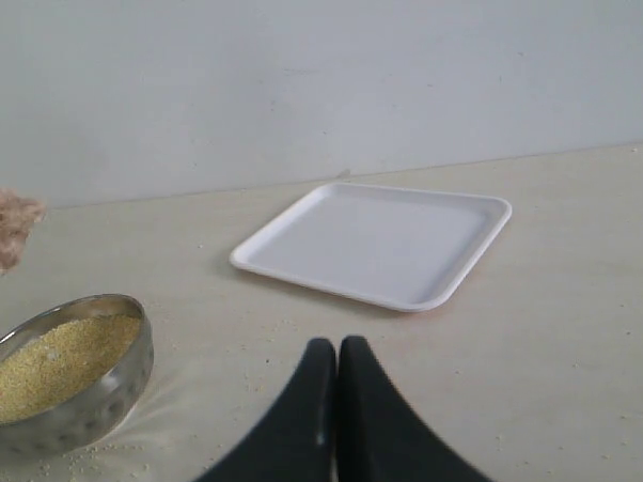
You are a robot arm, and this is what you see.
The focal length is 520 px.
Please identify which of the steel bowl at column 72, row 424 and the tray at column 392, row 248 is closest to the gripper fingertips. Answer: steel bowl
